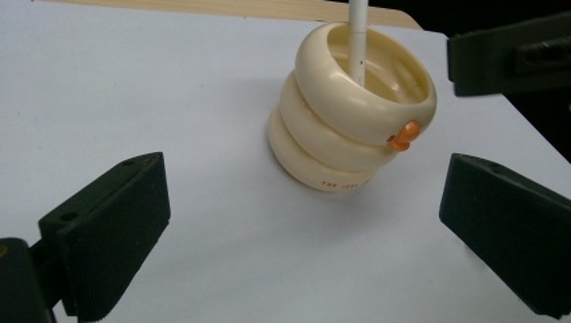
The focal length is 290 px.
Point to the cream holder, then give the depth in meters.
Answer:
(350,127), 0.176 meters

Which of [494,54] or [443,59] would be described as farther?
[443,59]

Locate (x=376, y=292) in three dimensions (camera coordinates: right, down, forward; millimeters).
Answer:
(65, 94, 209)

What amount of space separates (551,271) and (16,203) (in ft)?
0.766

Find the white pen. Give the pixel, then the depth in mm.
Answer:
(357, 41), 203 mm

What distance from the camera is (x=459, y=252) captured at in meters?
0.256

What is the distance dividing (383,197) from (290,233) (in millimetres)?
100

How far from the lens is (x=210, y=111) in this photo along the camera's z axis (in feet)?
0.821

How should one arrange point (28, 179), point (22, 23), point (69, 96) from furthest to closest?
point (22, 23)
point (69, 96)
point (28, 179)

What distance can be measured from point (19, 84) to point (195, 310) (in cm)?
19.9

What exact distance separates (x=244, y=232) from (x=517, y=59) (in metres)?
0.170

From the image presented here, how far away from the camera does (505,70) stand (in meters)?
0.109

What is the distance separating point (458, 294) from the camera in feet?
0.761

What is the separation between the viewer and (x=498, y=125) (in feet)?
1.339

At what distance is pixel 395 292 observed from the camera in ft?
0.701

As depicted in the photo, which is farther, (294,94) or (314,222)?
(314,222)

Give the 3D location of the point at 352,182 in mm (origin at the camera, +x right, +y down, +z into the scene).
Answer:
(51, 16, 224)

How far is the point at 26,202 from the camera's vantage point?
6.53 inches

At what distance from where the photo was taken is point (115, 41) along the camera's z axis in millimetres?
258
